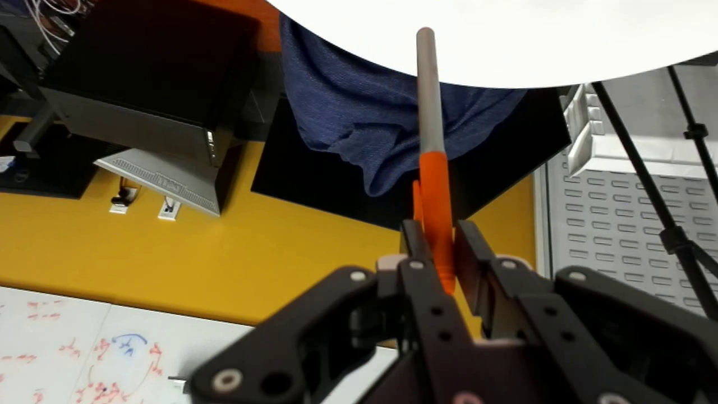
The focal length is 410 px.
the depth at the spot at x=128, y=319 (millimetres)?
1398

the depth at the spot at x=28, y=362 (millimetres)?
1347

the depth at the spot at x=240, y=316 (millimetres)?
1412

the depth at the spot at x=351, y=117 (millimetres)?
598

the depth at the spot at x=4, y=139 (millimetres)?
1631

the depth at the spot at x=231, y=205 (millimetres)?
1575

